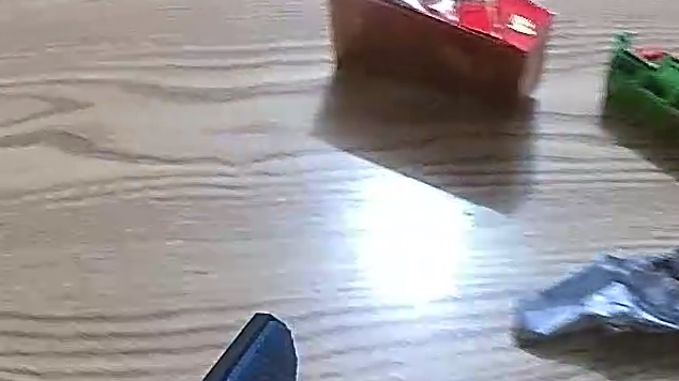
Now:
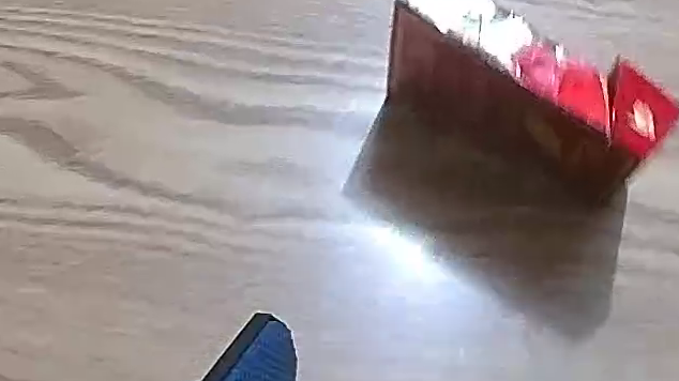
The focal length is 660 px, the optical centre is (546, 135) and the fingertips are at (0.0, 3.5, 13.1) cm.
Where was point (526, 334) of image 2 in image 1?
[469, 213]
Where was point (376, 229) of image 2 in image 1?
[341, 155]
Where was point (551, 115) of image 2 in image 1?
[453, 35]
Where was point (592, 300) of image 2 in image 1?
[519, 182]
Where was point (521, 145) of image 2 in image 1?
[442, 72]
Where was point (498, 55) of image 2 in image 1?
[407, 0]
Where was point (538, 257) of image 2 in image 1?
[470, 157]
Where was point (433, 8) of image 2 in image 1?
out of view
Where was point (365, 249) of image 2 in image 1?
[334, 171]
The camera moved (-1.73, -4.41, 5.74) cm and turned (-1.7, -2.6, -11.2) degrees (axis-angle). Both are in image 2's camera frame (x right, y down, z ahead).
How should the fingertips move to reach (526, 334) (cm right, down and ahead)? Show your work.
Match in image 1: (469, 213)
Lens distortion: small
Corrected for the turn = (469, 213) rotated by (1.7, 2.6, 11.2) degrees = (488, 180)
Parallax in y = 180 - 334 = -154 px
Pixels from centre = 180 - 135 = 45 px
Depth = (focal length * move down - pixels from centre * move ahead) / parallax = (660 * (-4.41) - 45 * 5.74) / (-154) = (-2910.6 - 258.3) / (-154) = -3168.9 / (-154) = 20.6 cm
Right of the camera ~ -0.7 cm
Down from the camera ~ 6.4 cm
Offset = (right, down, depth) - fingertips = (-0.7, 6.4, 20.6) - (0.0, 3.5, 13.1) = (-0.7, 2.9, 7.5) cm
Would closing now pinch that exact spot? no
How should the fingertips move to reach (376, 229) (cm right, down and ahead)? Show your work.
Match in image 1: (341, 155)
Lens distortion: small
Corrected for the turn = (341, 155) rotated by (1.7, 2.6, 11.2) degrees = (375, 99)
Parallax in y = 99 - 229 = -130 px
Pixels from centre = 99 - 135 = -36 px
Depth = (focal length * move down - pixels from centre * move ahead) / parallax = (660 * (-4.41) - (-36) * 5.74) / (-130) = (-2910.6 - (-206.64)) / (-130) = -2703.96 / (-130) = 20.8 cm
Right of the camera = (x - centre x) * depth / focal length = (376 - 546) * 20.8 / 660 = -5.4 cm
Down from the camera = (y - centre y) * depth / focal length = (229 - 135) * 20.8 / 660 = 3.0 cm
Offset = (right, down, depth) - fingertips = (-5.4, 3.0, 20.8) - (0.0, 3.5, 13.1) = (-5.4, -0.5, 7.7) cm
Would closing now pinch that exact spot? no
